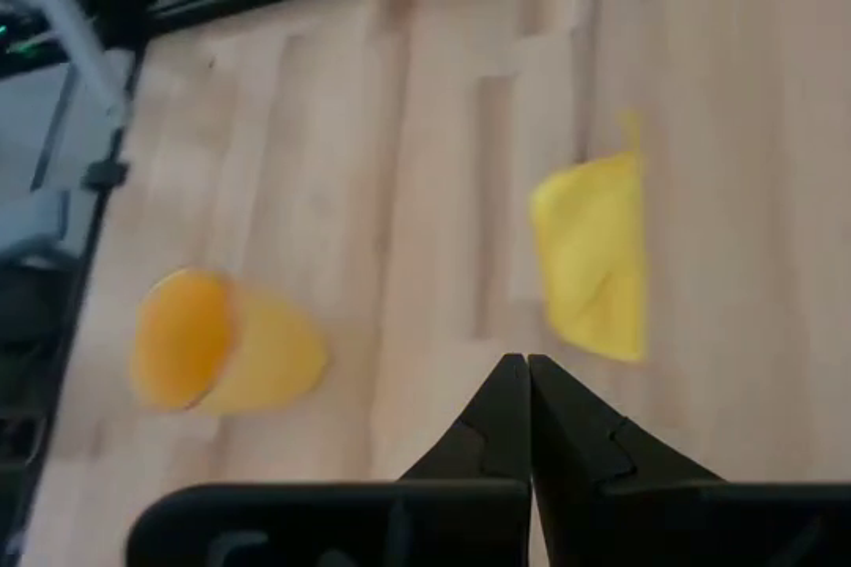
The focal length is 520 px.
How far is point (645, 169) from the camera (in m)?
0.33
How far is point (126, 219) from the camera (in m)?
0.50
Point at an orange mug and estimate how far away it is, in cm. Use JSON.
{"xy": [230, 353], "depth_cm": 28.0}
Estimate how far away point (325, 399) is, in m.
0.37
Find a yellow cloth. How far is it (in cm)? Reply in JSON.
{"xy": [588, 199], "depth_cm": 32.7}
